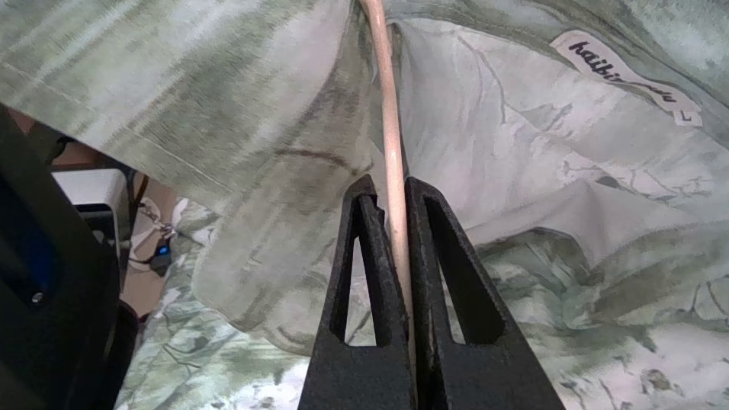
3D distance between the spot at pixel 170,277 and the spot at pixel 219,403 = 17 cm
camera-to-spot at pixel 16,259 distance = 37 cm
Euclidean the spot at pixel 75,290–the spot at pixel 16,259 = 6 cm
farther from viewpoint the spot at pixel 219,403 vs the spot at pixel 170,277 = The spot at pixel 170,277
the spot at pixel 75,290 distance from viewpoint = 41 cm
the spot at pixel 104,219 depth from viewpoint = 49 cm
depth of the spot at pixel 589,402 = 23 cm
